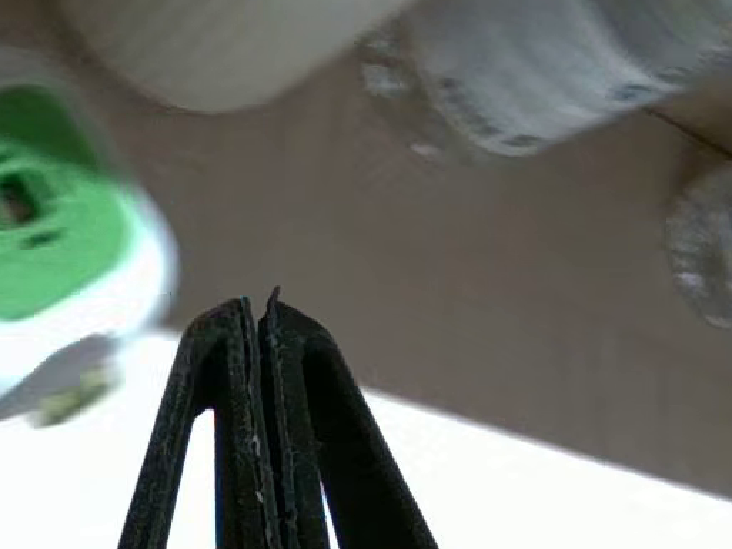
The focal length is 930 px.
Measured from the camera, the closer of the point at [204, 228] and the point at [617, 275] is the point at [204, 228].
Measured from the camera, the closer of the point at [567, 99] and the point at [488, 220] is the point at [567, 99].
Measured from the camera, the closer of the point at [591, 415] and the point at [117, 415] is the point at [117, 415].
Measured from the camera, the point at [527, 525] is 31 cm away.
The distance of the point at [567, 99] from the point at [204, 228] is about 11 cm.
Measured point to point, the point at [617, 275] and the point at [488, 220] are 6 cm apart.
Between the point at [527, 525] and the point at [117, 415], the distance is 15 cm.
